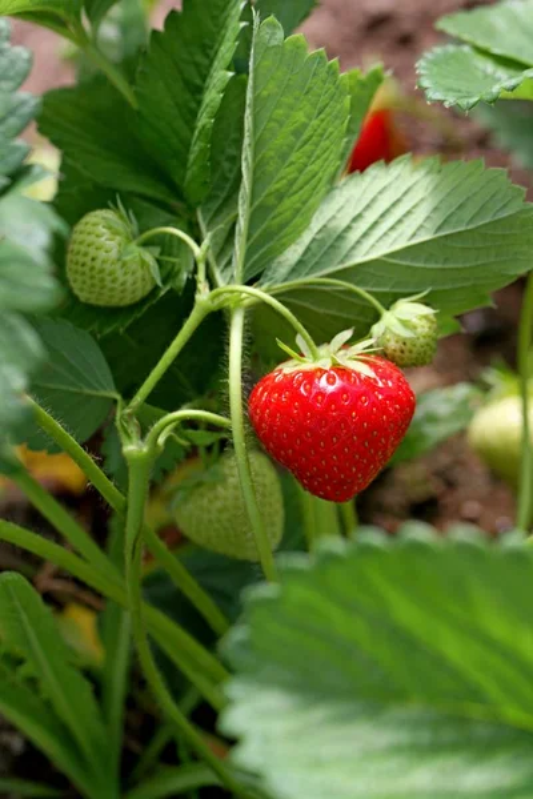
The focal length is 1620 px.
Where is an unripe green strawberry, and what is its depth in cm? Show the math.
Location: (229, 510)
Opposite edges: (183, 532), (280, 485)
Span in the image = √((280 − 183)² + (532 − 485)²) = 108 px
True span ≈ 2.4 cm
Depth = focal length × true span ÷ span in the image = 1620 × 2.4 ÷ 108 = 36.0 cm
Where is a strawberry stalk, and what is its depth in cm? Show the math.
Location: (243, 444)
Opposite edges: (232, 310), (269, 579)
Span in the image = √((269 − 232)² + (579 − 310)²) = 272 px
True span ≈ 5.2 cm
Depth = focal length × true span ÷ span in the image = 1620 × 5.2 ÷ 272 = 31.0 cm
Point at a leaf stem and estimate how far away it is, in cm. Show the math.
Location: (136, 611)
Opposite edges: (125, 452), (237, 795)
Span in the image = √((237 − 125)² + (795 − 452)²) = 361 px
True span ≈ 7.1 cm
Depth = focal length × true span ÷ span in the image = 1620 × 7.1 ÷ 361 = 31.9 cm
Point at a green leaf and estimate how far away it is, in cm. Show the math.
Location: (287, 145)
Opposite edges: (255, 276), (303, 39)
Span in the image = √((303 − 255)² + (276 − 39)²) = 242 px
True span ≈ 5.0 cm
Depth = focal length × true span ÷ span in the image = 1620 × 5.0 ÷ 242 = 33.5 cm
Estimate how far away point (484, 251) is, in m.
0.347
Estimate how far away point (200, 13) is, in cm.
34.8
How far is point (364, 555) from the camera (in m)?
0.236
